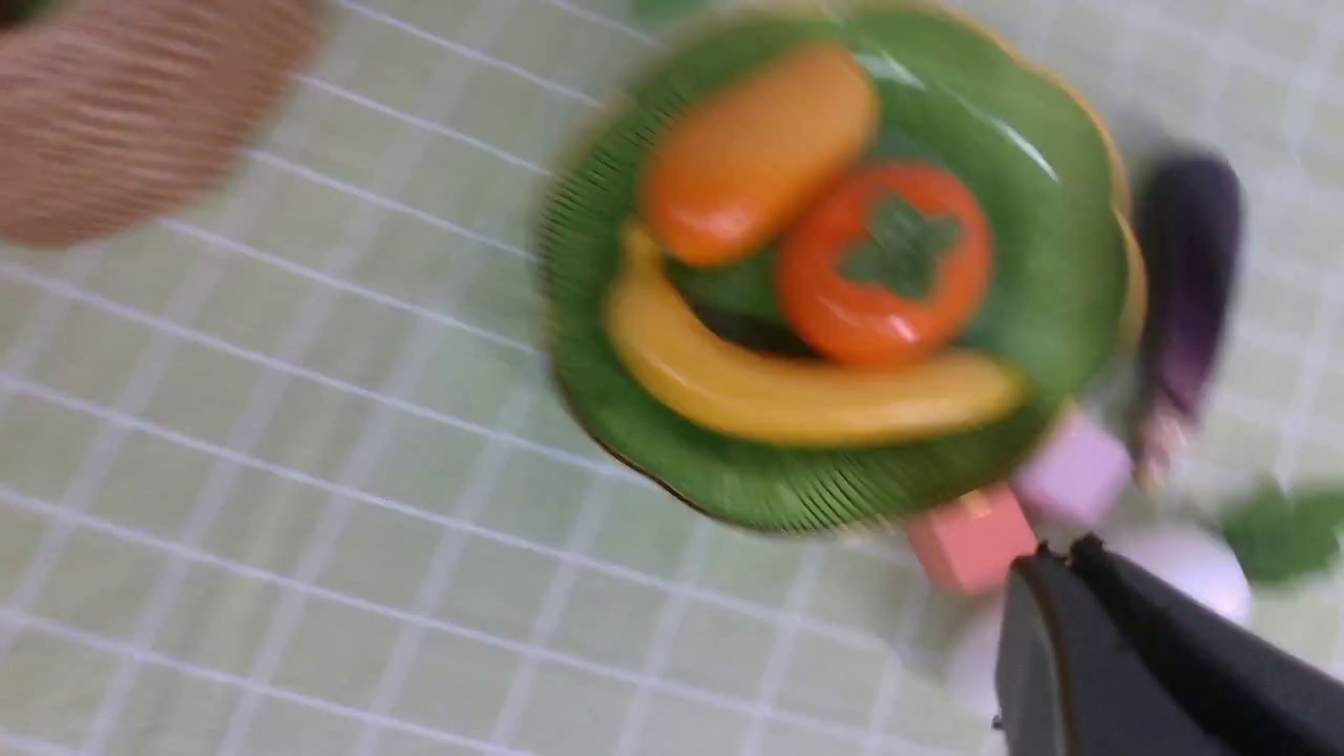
Say how far the persimmon at column 884, row 271 is from the banana at column 791, row 402. I need it in cm. Return JSON.
=> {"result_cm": 5.4}
The persimmon at column 884, row 271 width? I need it in cm. Return JSON.
=> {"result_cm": 7.9}
Camera-to-persimmon at column 884, row 271 range? I need it in cm. Return JSON.
=> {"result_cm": 31.7}
How far off is the banana from whoever took this picture? I need it in cm. Return JSON.
=> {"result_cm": 32.9}
